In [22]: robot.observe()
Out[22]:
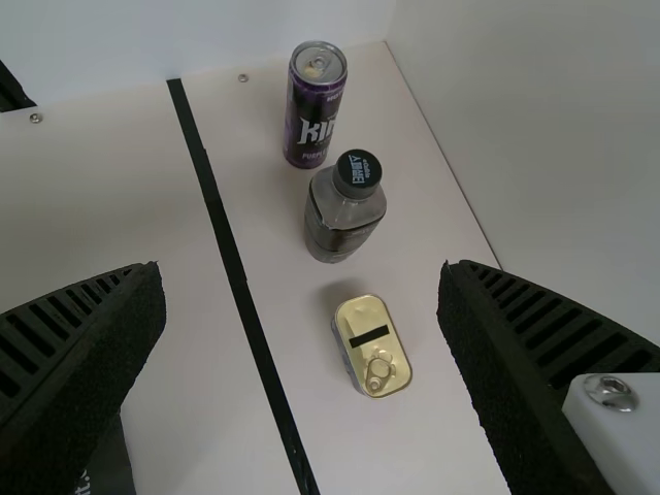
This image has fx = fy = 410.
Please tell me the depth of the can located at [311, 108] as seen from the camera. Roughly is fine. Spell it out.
forty-one centimetres
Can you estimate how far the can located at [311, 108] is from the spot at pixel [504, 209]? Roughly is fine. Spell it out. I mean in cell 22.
twenty-five centimetres
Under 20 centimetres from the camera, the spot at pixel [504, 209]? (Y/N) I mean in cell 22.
N
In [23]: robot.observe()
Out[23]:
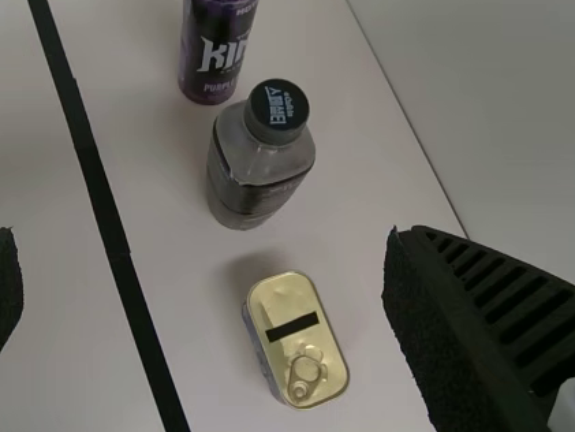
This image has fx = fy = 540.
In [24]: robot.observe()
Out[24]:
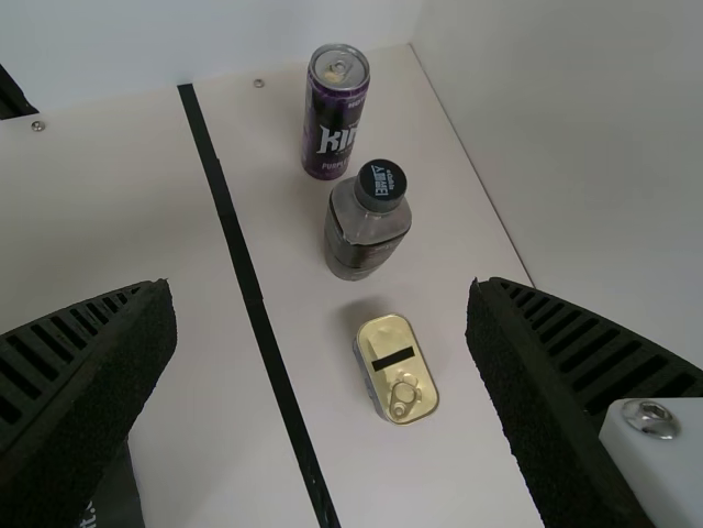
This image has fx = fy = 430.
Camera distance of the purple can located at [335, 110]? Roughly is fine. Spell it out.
forty centimetres
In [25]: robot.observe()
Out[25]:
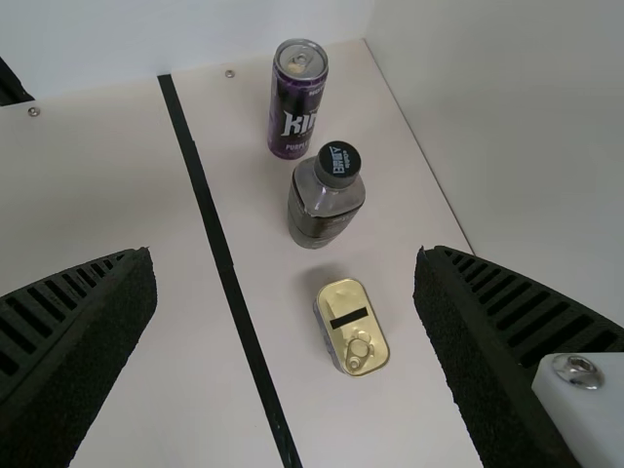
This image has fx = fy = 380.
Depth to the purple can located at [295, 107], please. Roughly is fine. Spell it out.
forty-one centimetres
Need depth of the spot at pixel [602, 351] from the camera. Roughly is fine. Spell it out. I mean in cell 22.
seven centimetres
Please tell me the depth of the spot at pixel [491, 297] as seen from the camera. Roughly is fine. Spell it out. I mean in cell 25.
eight centimetres
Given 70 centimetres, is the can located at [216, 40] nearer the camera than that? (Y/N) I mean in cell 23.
Y
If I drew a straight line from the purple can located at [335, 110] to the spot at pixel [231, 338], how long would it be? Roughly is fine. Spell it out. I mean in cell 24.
twenty-five centimetres
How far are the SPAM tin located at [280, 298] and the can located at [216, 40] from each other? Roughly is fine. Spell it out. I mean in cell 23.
twenty-one centimetres
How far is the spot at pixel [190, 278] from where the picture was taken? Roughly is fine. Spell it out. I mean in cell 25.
forty-four centimetres
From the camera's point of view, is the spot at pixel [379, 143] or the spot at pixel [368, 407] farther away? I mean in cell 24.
the spot at pixel [379, 143]
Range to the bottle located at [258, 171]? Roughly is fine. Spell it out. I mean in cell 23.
thirty-six centimetres
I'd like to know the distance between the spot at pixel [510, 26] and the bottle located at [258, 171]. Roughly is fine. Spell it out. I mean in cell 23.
twenty-two centimetres
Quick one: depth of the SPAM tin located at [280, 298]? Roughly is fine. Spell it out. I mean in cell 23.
forty-two centimetres
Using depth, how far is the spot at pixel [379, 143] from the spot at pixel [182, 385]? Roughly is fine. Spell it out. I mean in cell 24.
thirty-six centimetres
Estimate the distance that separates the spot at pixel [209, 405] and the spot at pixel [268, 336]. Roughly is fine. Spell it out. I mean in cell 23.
eight centimetres
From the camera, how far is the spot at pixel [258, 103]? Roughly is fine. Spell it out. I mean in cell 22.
fifty-four centimetres
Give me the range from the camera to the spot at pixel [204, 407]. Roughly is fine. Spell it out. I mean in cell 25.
forty centimetres
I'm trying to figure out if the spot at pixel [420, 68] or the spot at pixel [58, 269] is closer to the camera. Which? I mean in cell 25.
the spot at pixel [58, 269]
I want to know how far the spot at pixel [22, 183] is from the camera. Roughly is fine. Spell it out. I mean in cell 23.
forty-four centimetres
